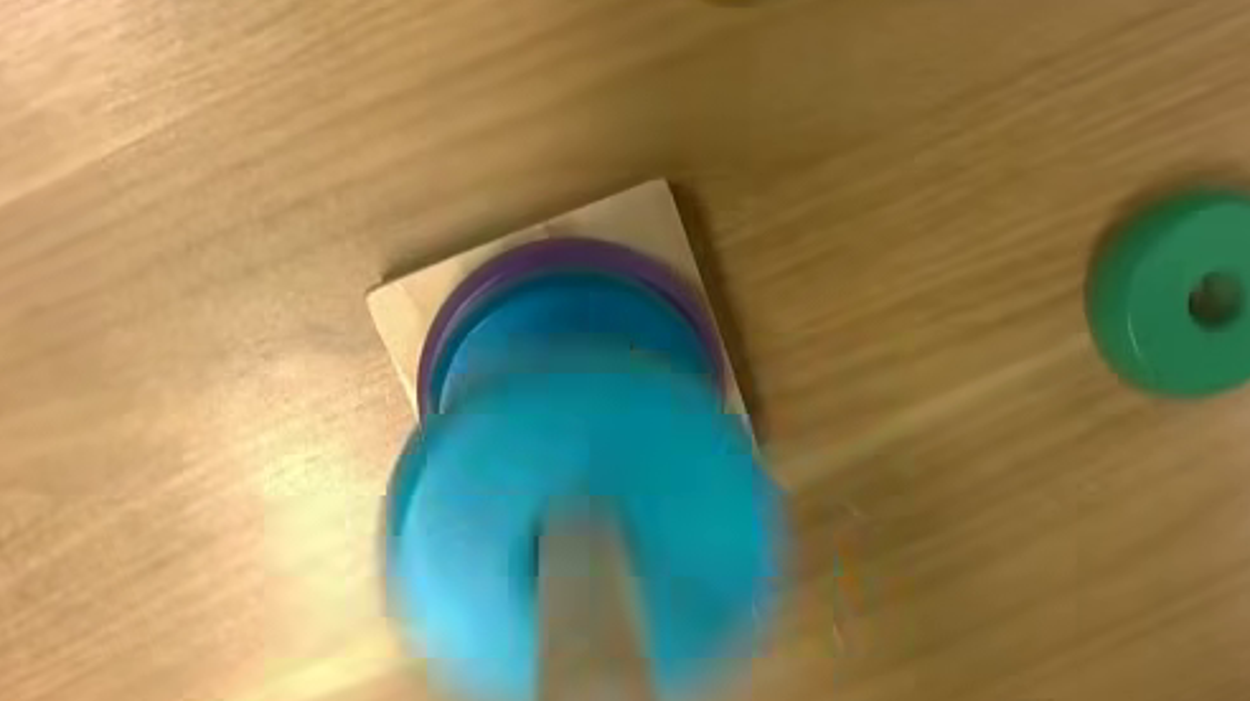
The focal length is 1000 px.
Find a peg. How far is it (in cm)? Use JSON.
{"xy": [598, 671], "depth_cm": 10.8}
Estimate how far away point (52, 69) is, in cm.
25.6
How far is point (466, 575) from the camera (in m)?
0.15
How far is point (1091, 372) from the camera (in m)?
0.29
